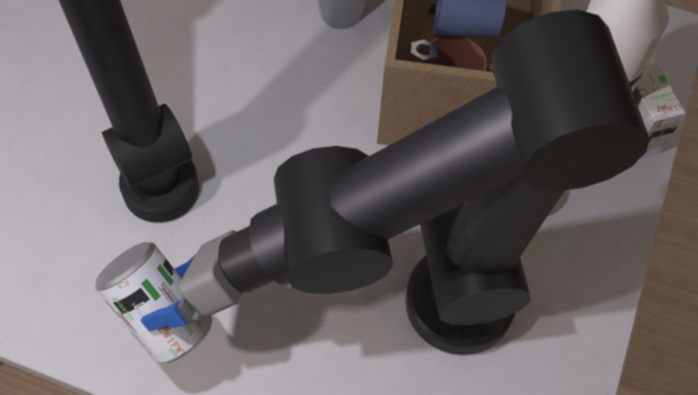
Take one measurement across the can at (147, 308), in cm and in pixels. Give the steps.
True size: about 6.7 cm
Endpoints: (127, 325), (179, 283)
Size in the image = sqrt((179 - 127)^2 + (325 - 283)^2) = 67 px
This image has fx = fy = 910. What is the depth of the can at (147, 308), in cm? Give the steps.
Distance = focal length * true size / size in the image = 910 * 6.7 / 67 = 91.0 cm
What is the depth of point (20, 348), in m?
1.051
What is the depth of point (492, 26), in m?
1.130
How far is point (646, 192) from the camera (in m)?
1.170
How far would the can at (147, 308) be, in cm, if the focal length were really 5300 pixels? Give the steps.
Distance = focal length * true size / size in the image = 5300 * 6.7 / 67 = 530.0 cm
